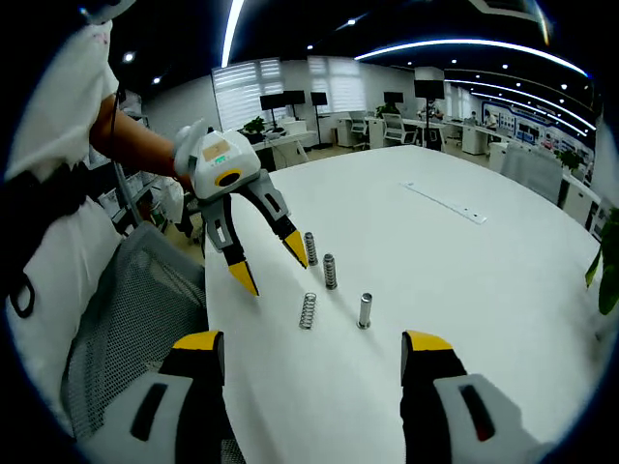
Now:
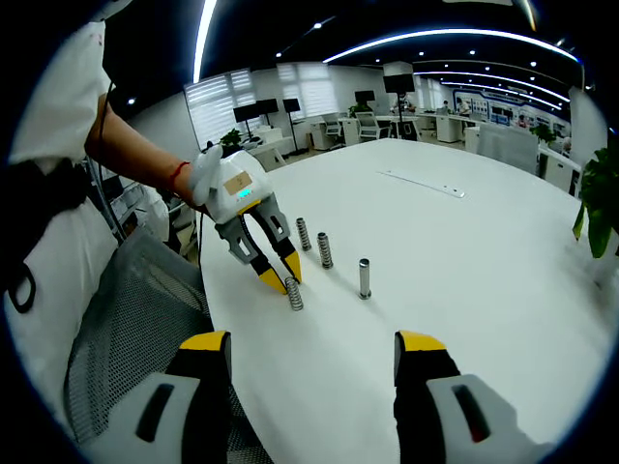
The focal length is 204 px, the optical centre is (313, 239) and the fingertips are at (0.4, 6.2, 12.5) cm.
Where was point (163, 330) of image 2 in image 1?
[160, 328]
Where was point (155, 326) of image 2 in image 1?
[152, 324]
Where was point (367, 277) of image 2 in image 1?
[367, 311]
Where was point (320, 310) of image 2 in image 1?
[317, 332]
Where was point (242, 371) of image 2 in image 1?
[237, 387]
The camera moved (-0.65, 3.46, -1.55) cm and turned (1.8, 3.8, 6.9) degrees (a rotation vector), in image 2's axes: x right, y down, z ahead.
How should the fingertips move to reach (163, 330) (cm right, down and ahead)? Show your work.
Same point in image 1: (160, 328)
Lens distortion: too large to triangulate
Depth ≈ 21.3 cm
Right of the camera ≈ -21.5 cm
Down from the camera ≈ 13.1 cm
Offset = (right, down, depth) − fingertips = (-21.5, 13.1, 21.3) − (0.4, 6.2, 12.5) = (-21.9, 6.9, 8.8) cm
Between the fingers? no
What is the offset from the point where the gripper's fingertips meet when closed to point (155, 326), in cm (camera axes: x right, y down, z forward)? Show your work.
Same point in image 1: (152, 324)
Lens distortion: too large to triangulate
Depth ≈ 20.5 cm
Right of the camera ≈ -22.6 cm
Down from the camera ≈ 12.4 cm
Offset = (right, down, depth) − fingertips = (-22.6, 12.4, 20.5) − (0.4, 6.2, 12.5) = (-23.0, 6.2, 8.0) cm
Between the fingers? no
